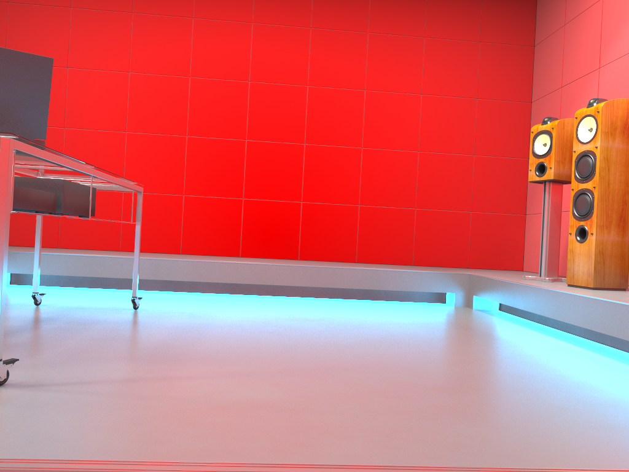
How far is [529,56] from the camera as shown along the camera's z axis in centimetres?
484

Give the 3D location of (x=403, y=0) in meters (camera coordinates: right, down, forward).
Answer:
(0.78, -2.05, 4.75)

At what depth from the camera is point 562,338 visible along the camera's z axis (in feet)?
9.21

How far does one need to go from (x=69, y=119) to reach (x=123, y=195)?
2.49ft

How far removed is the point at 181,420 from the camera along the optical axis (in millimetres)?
1292

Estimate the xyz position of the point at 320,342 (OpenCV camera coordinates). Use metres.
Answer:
(0.03, 0.46, 2.35)

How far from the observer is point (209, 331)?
247 cm

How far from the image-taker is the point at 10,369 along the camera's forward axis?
1659 mm

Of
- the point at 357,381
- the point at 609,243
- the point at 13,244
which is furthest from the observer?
the point at 13,244

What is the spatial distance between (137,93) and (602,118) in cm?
349

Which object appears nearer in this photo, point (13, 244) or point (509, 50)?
point (13, 244)

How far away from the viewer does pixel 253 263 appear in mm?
3850

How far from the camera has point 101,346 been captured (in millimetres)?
2039

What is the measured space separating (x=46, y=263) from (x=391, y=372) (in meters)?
2.82

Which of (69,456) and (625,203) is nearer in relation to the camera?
(69,456)

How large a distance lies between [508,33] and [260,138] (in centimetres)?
240

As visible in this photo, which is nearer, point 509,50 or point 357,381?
point 357,381

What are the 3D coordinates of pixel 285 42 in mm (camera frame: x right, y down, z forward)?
(-245, -1655, 4666)

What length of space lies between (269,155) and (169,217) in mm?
995

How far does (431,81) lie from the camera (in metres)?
4.77

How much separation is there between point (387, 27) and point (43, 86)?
3614 mm

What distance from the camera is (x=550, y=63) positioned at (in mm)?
4555

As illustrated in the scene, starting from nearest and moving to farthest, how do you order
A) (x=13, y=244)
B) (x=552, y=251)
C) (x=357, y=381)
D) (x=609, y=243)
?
(x=357, y=381)
(x=609, y=243)
(x=552, y=251)
(x=13, y=244)
